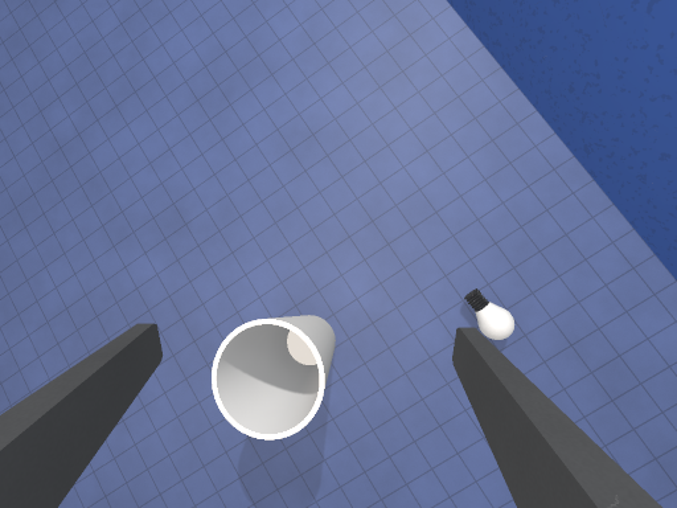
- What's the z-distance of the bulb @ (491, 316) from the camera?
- About 25.5 centimetres from the camera.
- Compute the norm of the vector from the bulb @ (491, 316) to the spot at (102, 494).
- Roughly 39.6 centimetres.
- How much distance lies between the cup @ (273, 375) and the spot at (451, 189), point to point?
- My estimate is 21.7 centimetres.
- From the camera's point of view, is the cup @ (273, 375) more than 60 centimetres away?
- Nope
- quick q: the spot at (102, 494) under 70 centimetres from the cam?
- Yep
